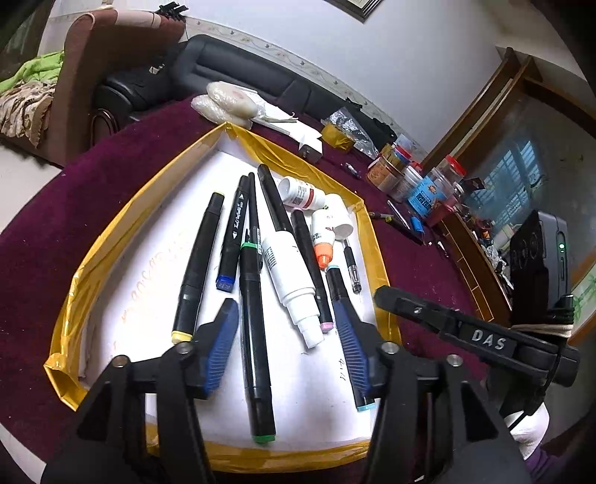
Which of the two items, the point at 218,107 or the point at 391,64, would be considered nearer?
the point at 218,107

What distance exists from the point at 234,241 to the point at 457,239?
138.5cm

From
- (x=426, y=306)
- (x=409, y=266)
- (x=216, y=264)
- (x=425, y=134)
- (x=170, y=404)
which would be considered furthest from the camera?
(x=425, y=134)

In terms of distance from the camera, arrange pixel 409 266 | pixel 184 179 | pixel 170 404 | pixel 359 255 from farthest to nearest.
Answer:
pixel 409 266
pixel 359 255
pixel 184 179
pixel 170 404

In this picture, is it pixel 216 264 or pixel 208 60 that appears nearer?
pixel 216 264

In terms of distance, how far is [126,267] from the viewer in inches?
4.93

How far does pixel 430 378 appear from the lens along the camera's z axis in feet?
0.20

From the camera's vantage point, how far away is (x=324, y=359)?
0.17m

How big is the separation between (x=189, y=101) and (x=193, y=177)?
24.8cm

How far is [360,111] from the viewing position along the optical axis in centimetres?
145.3

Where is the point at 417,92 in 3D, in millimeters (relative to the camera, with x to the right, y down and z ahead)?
(1075, -1250, 1348)

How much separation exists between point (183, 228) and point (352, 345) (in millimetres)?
152

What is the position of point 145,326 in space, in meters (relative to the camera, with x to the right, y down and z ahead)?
(-0.084, 0.049, 0.112)

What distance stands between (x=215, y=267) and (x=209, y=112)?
28.0cm

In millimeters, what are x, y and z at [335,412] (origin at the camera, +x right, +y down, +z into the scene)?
(37, 126, 137)

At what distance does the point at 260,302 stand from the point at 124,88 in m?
1.24

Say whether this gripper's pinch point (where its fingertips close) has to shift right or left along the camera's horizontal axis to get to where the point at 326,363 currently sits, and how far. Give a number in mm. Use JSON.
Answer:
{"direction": "right", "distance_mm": 32}

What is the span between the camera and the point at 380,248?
0.36m

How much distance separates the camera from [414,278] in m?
0.36

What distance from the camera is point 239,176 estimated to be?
0.26m

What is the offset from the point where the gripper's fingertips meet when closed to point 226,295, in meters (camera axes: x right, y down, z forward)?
(-0.043, 0.001, 0.027)

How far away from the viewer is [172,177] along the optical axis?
0.563ft

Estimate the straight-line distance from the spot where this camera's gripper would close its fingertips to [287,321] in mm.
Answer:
48

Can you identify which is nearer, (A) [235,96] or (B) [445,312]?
(B) [445,312]

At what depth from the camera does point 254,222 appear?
21.5cm

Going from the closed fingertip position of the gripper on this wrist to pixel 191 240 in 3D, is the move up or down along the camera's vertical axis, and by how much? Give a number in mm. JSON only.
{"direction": "up", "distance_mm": 38}
